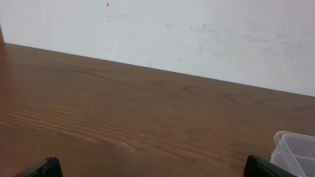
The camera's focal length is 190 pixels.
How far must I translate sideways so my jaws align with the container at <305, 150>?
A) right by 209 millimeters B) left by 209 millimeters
A
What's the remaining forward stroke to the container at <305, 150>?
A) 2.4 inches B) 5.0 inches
B
